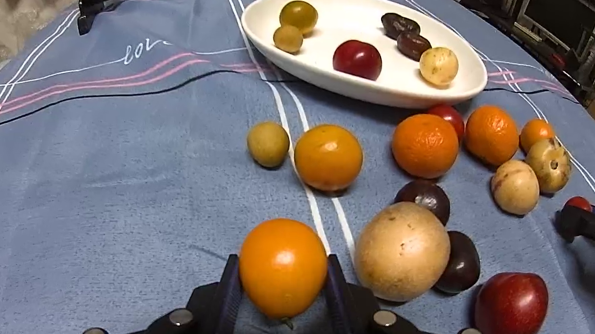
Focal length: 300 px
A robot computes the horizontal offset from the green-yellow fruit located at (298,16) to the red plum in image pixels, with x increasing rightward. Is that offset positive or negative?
Positive

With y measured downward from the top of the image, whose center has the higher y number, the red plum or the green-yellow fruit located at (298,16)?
The red plum

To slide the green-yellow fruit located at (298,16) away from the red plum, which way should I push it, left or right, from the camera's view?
Left

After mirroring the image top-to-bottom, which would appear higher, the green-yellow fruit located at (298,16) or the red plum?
The red plum

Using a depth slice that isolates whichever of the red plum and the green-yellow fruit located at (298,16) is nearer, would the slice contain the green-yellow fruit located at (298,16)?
No

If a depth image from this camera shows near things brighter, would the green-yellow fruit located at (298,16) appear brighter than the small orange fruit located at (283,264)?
No

